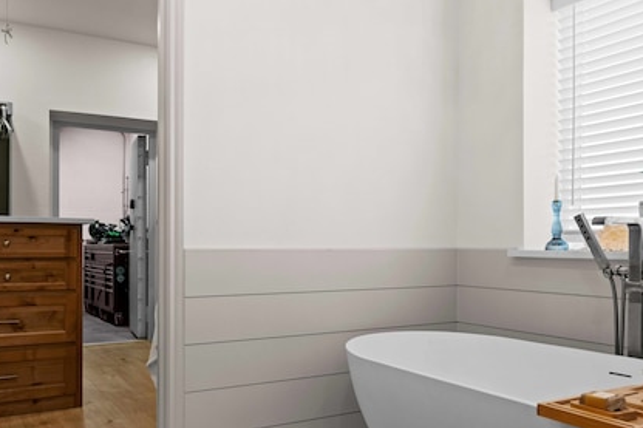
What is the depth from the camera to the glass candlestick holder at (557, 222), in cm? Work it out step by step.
Opposite edges: (556, 198), (556, 250)
Physical size across the view ≈ 21.4 cm
Size in pixels = 250 - 198 = 52 px
Focal length ≈ 620 px
Depth = focal length * physical size / size in pixels = 620 * 21.4 / 52 = 255.2 cm
